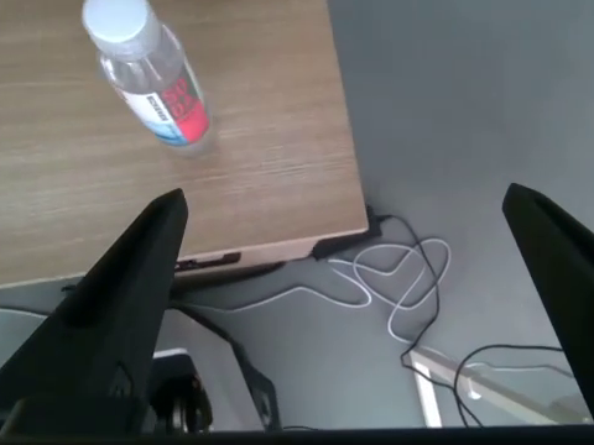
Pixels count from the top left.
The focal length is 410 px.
[request] depth of the bottle @ (149, 74)
Give it in cm.
[reply] 26.6 cm
[request] How far is the spot at (1, 228) from where the picture was taken? Give it in cm.
[reply] 41.1 cm
[request] Which of these is closer to the viewer: the spot at (240, 235) or the spot at (477, 17)?
[reply] The spot at (240, 235)
[request] How far is the spot at (275, 294) from where the picture was taken? Give it in cm.
[reply] 117.6 cm
[request] depth from camera for the spot at (460, 359)
Give it in cm.
[reply] 117.0 cm
[request] What distance is the spot at (275, 341) from the camera at? Give it in cm.
[reply] 115.8 cm
